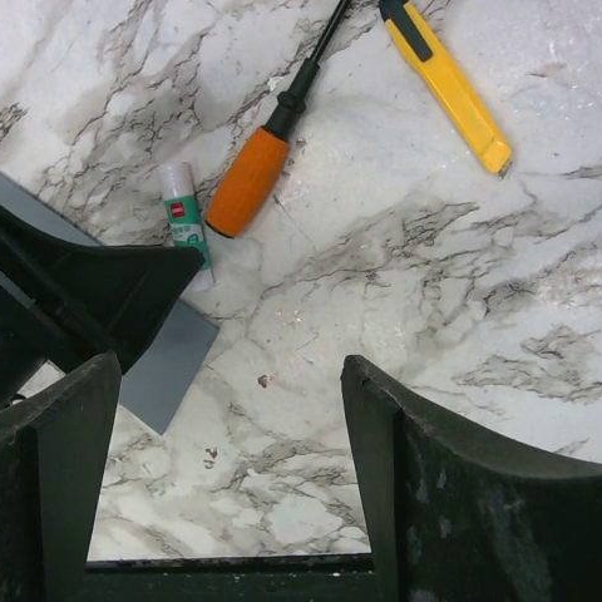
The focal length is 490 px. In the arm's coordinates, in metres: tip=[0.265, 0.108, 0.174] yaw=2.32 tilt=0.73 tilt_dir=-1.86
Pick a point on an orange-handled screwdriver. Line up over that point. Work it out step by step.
Orange-handled screwdriver: at (253, 172)
Going straight down, the gripper lands at: (352, 272)
Offset right in the picture ~ -0.052 m
Offset up in the picture ~ 0.058 m
Picture right, in the arm's axes = (cos(yaw), sin(yaw)) = (cos(2.32), sin(2.32)) = (-0.681, 0.732)
Picture up, in the arm's axes = (-sin(yaw), cos(yaw)) = (-0.732, -0.681)
Move = offset right * picture right + offset up * picture up = -0.052 * (-0.681, 0.732) + 0.058 * (-0.732, -0.681) = (-0.007, -0.078) m
Goal = tip + move = (0.265, 0.108) + (-0.007, -0.078) = (0.258, 0.030) m
Length of the move = sqrt((-0.007)**2 + (-0.078)**2) = 0.078 m
Lined up before the move (within 0.02 m)? 0.078 >= 0.02, so no
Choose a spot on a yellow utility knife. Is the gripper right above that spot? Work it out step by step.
Yellow utility knife: at (422, 49)
Going straight down, the gripper lands at: (352, 272)
Offset right in the picture ~ 0.033 m
Offset up in the picture ~ 0.115 m
Picture right, in the arm's axes = (cos(yaw), sin(yaw)) = (cos(2.32), sin(2.32)) = (-0.681, 0.732)
Picture up, in the arm's axes = (-sin(yaw), cos(yaw)) = (-0.732, -0.681)
Move = offset right * picture right + offset up * picture up = 0.033 * (-0.681, 0.732) + 0.115 * (-0.732, -0.681) = (-0.107, -0.054) m
Goal = tip + move = (0.265, 0.108) + (-0.107, -0.054) = (0.158, 0.054) m
Length of the move = sqrt((-0.107)**2 + (-0.054)**2) = 0.120 m
Lined up (within 0.02 m)? 0.120 >= 0.02, so no
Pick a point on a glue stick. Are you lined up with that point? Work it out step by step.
Glue stick: at (176, 174)
Going straight down, the gripper lands at: (352, 272)
Offset right in the picture ~ -0.111 m
Offset up in the picture ~ 0.057 m
Picture right, in the arm's axes = (cos(yaw), sin(yaw)) = (cos(2.32), sin(2.32)) = (-0.681, 0.732)
Picture up, in the arm's axes = (-sin(yaw), cos(yaw)) = (-0.732, -0.681)
Move = offset right * picture right + offset up * picture up = -0.111 * (-0.681, 0.732) + 0.057 * (-0.732, -0.681) = (0.034, -0.120) m
Goal = tip + move = (0.265, 0.108) + (0.034, -0.120) = (0.299, -0.012) m
Length of the move = sqrt(0.034**2 + (-0.120)**2) = 0.125 m
Lined up (within 0.02 m)? 0.125 >= 0.02, so no
